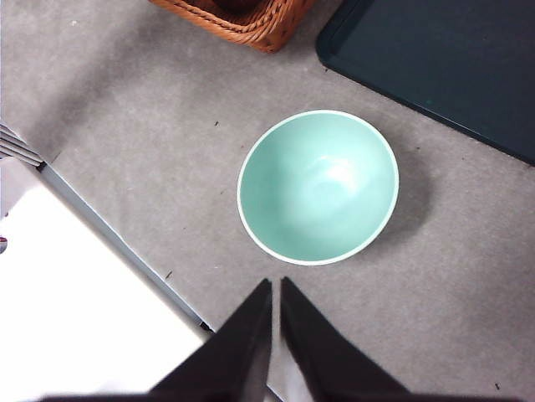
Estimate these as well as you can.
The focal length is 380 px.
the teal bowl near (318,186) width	12 cm
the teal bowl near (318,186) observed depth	33 cm
